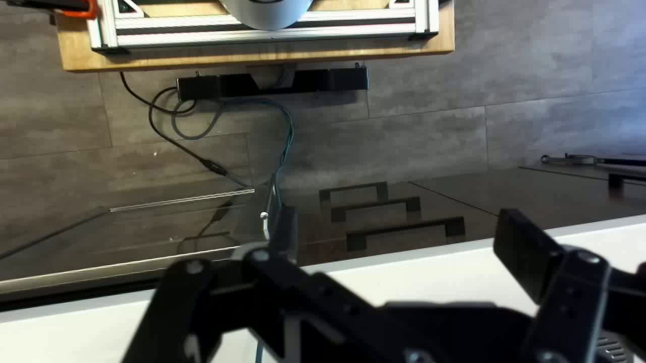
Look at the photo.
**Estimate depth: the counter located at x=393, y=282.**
Approx. 54.6 cm.

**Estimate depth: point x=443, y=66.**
Approx. 135.2 cm.

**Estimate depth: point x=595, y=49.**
Approx. 140.2 cm.

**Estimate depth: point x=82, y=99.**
Approx. 123.8 cm.

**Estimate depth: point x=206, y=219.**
Approx. 88.8 cm.

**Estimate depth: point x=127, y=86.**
Approx. 124.5 cm.

